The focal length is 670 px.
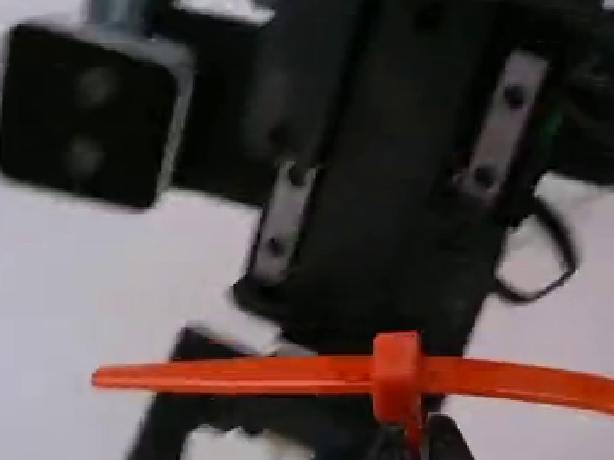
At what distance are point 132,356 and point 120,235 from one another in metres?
0.185

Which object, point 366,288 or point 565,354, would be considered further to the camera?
point 565,354

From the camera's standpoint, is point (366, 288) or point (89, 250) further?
point (89, 250)

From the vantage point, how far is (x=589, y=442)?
0.588 m

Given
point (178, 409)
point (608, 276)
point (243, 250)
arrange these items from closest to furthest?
point (178, 409), point (608, 276), point (243, 250)

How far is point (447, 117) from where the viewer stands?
154 mm

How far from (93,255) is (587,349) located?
0.570 metres

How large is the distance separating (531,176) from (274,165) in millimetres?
65

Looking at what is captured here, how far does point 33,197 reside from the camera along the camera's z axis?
79.1 centimetres

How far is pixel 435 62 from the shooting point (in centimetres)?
15.1

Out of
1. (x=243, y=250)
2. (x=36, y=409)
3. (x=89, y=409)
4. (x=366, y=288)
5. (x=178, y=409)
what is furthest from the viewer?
(x=243, y=250)

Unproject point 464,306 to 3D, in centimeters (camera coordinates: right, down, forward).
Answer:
(4.0, 1.9, 16.5)

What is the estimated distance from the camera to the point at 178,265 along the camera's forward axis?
3.172ft

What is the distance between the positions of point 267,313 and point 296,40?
7.2 cm

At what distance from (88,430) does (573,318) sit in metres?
0.523

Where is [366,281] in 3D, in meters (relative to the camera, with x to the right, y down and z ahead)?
(0.016, 0.013, 0.171)

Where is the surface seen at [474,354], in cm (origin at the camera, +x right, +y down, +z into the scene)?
(21.1, 15.7, 82.3)

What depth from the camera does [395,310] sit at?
6.71 inches

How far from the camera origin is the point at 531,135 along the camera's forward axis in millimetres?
153

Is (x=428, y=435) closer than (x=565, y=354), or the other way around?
(x=428, y=435)

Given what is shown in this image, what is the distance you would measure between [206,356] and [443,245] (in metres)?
0.064

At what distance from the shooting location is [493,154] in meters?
0.155

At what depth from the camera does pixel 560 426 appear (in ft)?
2.066
